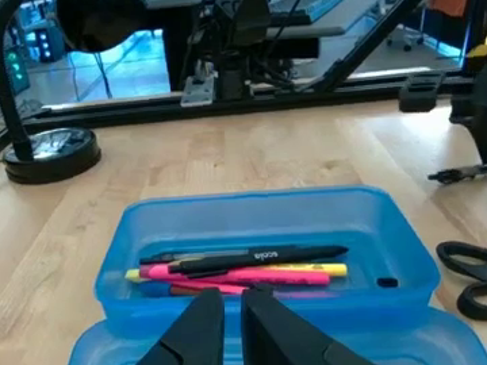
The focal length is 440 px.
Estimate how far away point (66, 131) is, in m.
0.618
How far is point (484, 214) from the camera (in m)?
0.369
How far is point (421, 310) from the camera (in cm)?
24.9
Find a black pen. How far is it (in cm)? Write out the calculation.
Location: (213, 265)
Edge pixels: (169, 271), (342, 246)
Size in pixels = √((342 − 169)² + (271 − 246)²) = 175 px
Physical size ≈ 13.9 cm
Distance from the camera = focal length × physical size ÷ size in pixels = 440 × 13.9 ÷ 175 = 34.9 cm
